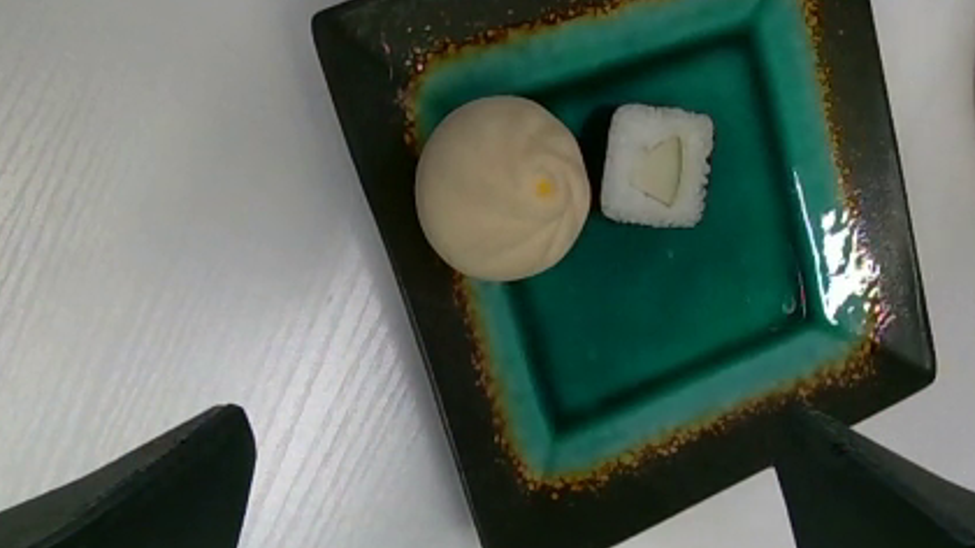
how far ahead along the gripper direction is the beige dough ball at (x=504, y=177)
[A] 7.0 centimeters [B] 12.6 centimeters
[B] 12.6 centimeters
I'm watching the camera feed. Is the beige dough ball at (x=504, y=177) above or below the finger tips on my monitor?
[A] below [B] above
[B] above
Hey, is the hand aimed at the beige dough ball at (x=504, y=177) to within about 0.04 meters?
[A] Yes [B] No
[B] No
